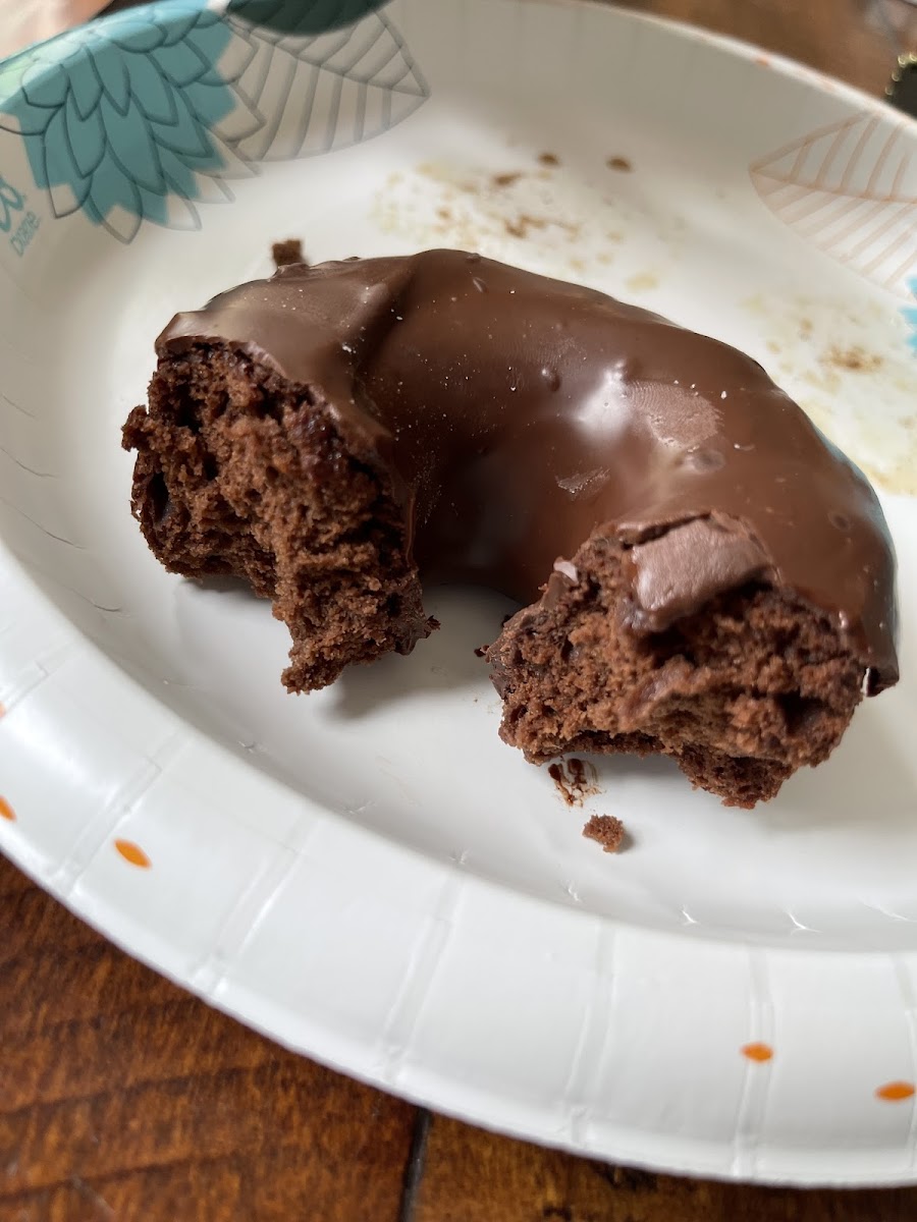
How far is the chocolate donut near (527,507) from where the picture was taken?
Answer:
15.2cm from the camera.
